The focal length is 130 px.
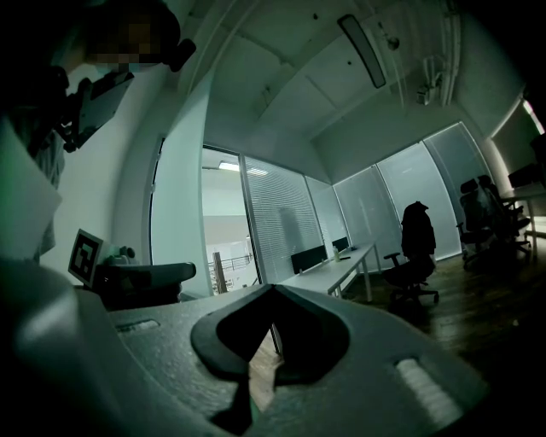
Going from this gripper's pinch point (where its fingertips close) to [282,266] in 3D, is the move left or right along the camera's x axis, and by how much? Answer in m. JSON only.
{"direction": "right", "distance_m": 0.103}

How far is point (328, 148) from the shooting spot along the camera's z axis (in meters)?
2.873

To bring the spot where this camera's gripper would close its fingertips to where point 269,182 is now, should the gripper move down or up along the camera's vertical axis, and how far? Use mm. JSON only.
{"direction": "up", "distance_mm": 537}

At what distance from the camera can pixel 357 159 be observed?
95.08 inches

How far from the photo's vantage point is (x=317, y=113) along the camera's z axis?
2.314 meters

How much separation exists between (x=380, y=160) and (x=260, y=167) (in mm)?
2461

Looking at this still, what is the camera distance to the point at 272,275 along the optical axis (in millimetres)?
1255

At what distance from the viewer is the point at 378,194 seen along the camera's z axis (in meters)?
2.210

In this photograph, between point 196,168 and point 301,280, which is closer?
point 196,168

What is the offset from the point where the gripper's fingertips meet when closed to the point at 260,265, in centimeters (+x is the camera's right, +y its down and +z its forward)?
(-12.3, 39.3, 108.4)

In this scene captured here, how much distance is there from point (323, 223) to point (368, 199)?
4.158ft

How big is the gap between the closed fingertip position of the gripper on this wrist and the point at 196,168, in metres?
0.321

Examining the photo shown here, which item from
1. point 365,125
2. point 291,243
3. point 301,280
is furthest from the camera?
point 365,125

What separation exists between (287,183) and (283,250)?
39.08 inches

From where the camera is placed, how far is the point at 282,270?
1.351 m

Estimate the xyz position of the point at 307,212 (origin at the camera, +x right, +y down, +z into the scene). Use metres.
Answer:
(0.519, -0.102, 1.957)

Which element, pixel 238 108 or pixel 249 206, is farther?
pixel 238 108

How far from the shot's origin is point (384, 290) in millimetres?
1511

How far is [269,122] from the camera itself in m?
2.092

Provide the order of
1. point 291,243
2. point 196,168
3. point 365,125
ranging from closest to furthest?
1. point 196,168
2. point 291,243
3. point 365,125

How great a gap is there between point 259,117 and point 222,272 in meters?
3.103

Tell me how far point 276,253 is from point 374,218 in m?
2.296

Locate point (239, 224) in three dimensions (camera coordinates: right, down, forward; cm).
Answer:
(-84.7, 11.1, 305.9)

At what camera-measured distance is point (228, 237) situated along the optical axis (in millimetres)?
2814

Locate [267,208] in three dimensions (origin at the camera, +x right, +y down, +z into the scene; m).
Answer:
(-0.077, -0.125, 1.478)

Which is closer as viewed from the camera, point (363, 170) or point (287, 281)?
point (287, 281)

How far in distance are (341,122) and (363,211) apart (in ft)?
7.338
